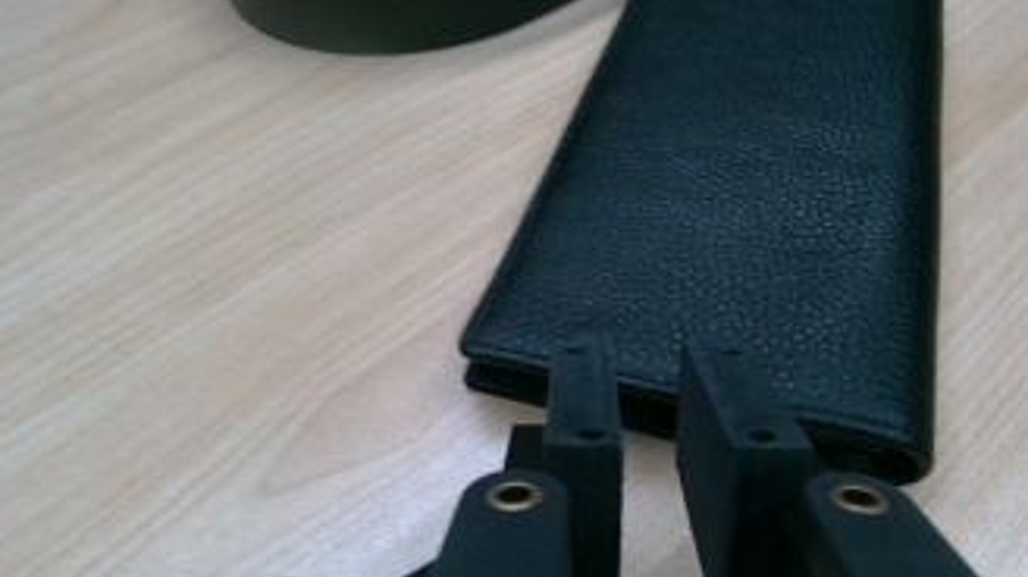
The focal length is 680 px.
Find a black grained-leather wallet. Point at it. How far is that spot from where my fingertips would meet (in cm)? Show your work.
Where the fingertips would meet: at (638, 397), depth ≈ 11.4 cm
Black grained-leather wallet: at (728, 227), depth ≈ 15.6 cm
Ahead = object depth - fingertip depth = 15.6 - 11.4 = 4.2 cm
Right of the fingertips ≈ 2.4 cm
Down from the fingertips ≈ -3.6 cm
Straight-line distance = √(ahead² + right² + down²) = √(4.2² + 2.4² + (-3.6)²) = 6.0 cm
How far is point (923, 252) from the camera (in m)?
0.150
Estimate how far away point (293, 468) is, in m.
0.141
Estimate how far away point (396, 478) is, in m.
0.139
